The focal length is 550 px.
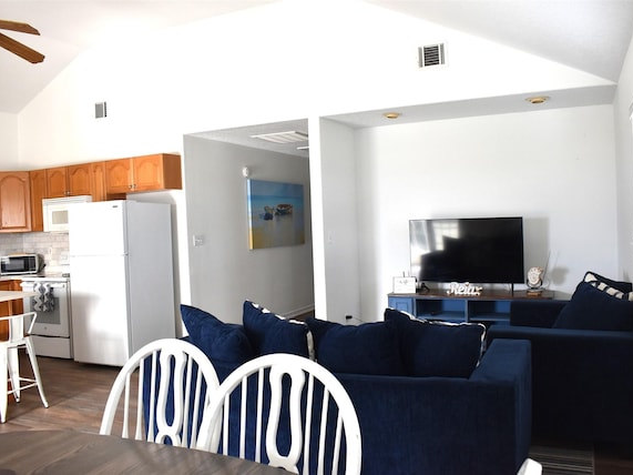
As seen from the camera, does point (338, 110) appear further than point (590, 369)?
Yes

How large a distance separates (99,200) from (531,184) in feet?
15.2

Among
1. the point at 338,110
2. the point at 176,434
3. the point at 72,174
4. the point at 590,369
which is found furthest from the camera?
the point at 72,174

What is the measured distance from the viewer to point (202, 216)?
6.14 m

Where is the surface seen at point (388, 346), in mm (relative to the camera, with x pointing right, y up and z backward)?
(318, -481, -2411)

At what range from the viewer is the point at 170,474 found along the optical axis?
127 cm

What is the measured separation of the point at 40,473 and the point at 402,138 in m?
5.11

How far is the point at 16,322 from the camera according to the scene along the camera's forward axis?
4.21 metres

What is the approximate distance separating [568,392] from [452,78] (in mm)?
2821

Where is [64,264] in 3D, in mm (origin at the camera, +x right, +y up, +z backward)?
(-3125, -337, -6811)

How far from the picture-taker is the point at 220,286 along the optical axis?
251 inches

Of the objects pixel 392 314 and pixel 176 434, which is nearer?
pixel 176 434

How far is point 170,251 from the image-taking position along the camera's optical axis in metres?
5.95

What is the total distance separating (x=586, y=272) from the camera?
4805mm

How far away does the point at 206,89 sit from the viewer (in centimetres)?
571

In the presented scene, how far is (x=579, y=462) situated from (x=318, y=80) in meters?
3.79

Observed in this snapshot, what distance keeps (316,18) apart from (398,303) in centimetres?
289

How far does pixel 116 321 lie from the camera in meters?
5.41

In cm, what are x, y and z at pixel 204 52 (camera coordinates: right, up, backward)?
(-116, 192, -569)

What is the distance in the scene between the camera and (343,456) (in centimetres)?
229

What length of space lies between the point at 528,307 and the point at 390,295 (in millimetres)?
1586

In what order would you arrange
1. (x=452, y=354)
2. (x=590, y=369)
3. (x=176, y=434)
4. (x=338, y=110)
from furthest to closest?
(x=338, y=110), (x=590, y=369), (x=452, y=354), (x=176, y=434)

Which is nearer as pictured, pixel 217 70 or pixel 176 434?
pixel 176 434
